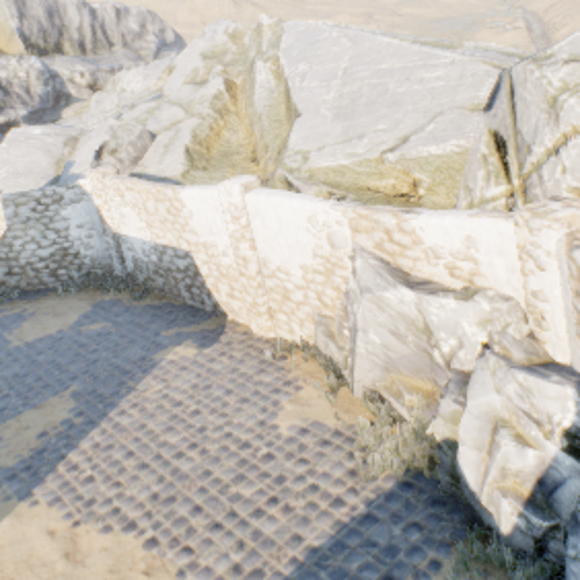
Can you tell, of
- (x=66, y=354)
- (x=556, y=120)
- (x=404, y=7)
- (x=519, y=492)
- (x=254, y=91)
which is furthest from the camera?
(x=404, y=7)

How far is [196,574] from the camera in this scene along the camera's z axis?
853 centimetres

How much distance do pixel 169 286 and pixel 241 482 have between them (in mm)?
7634

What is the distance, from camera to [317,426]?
10654mm

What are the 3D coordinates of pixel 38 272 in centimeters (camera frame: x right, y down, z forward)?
(-748, -61, 1933)

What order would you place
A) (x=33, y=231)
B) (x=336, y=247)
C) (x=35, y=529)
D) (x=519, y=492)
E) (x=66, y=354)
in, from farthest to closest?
(x=33, y=231), (x=66, y=354), (x=336, y=247), (x=35, y=529), (x=519, y=492)

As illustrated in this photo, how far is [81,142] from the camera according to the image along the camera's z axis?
21.5 m

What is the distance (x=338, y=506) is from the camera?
29.7 feet

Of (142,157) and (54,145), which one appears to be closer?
(142,157)

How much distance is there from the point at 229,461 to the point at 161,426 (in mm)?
1768

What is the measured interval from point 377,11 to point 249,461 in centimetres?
7214

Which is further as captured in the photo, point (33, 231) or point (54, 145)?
point (54, 145)

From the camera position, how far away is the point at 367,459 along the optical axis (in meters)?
9.59

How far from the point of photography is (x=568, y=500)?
284 inches

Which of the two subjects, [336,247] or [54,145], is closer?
[336,247]

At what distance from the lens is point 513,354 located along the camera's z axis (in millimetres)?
8297

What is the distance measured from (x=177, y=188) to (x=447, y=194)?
585 cm

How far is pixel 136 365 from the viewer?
13774mm

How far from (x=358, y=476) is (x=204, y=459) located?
7.99 feet

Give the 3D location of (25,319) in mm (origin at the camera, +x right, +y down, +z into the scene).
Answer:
(-6995, 686, 17444)

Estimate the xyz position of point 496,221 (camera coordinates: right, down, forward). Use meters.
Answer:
(2.61, -0.93, 8.46)

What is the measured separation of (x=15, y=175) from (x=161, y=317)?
8881 millimetres

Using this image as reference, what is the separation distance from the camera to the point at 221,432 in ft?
36.2
